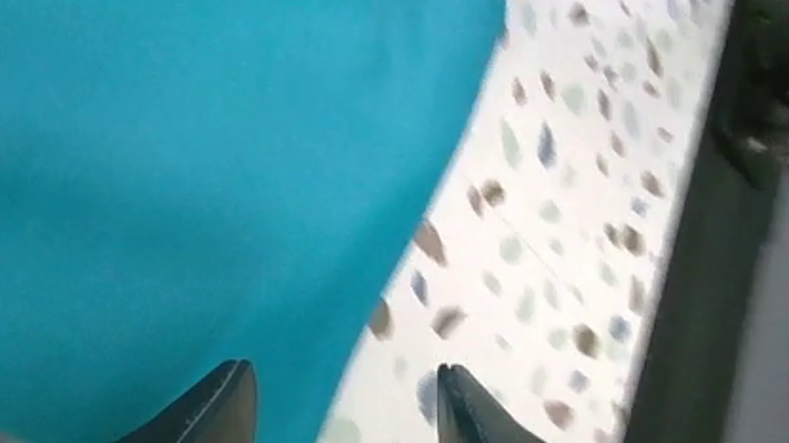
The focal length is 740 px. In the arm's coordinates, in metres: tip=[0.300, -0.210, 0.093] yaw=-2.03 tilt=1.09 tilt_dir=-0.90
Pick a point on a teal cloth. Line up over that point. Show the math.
Teal cloth: at (126, 63)
Going straight down, the gripper lands at: (186, 362)
Offset right in the picture ≈ -0.022 m
Offset up in the picture ≈ 0.077 m
Picture right, in the arm's axes = (cos(yaw), sin(yaw)) = (cos(-2.03), sin(-2.03)) = (-0.443, -0.896)
Picture up, in the arm's axes = (-sin(yaw), cos(yaw)) = (0.896, -0.443)
Move = offset right * picture right + offset up * picture up = -0.022 * (-0.443, -0.896) + 0.077 * (0.896, -0.443) = (0.079, -0.014) m
Target = tip + move = (0.300, -0.210) + (0.079, -0.014) = (0.379, -0.224) m
Length of the move = sqrt(0.079^2 + (-0.014)^2) = 0.080 m
Lined up to begin with (within 0.02 m)? 0.080 >= 0.02, so no
